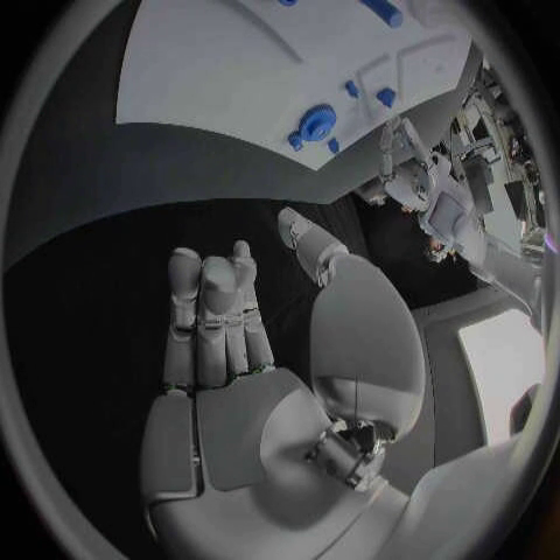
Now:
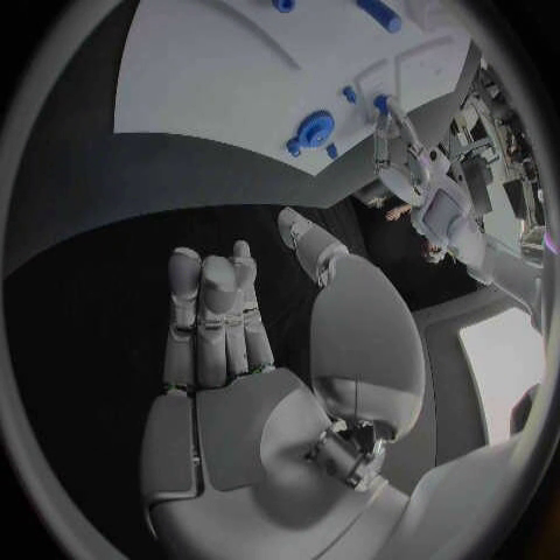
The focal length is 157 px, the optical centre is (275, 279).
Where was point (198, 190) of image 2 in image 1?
[198, 183]
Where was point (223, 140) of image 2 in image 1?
[223, 132]
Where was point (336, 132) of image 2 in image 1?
[338, 126]
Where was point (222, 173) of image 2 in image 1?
[222, 166]
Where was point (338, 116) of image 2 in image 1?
[340, 110]
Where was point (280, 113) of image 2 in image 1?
[281, 106]
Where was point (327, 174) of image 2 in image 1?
[328, 169]
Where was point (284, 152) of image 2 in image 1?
[284, 145]
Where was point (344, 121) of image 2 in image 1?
[346, 116]
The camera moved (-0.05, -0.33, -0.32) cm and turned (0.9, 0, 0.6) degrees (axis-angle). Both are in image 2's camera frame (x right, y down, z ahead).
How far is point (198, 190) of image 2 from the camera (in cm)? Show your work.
Same point in image 1: (198, 183)
Lens distortion: too large to triangulate
Depth ≈ 23.2 cm
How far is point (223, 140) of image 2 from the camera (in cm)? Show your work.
Same point in image 1: (223, 132)
Lens distortion: too large to triangulate
Depth ≈ 16.2 cm
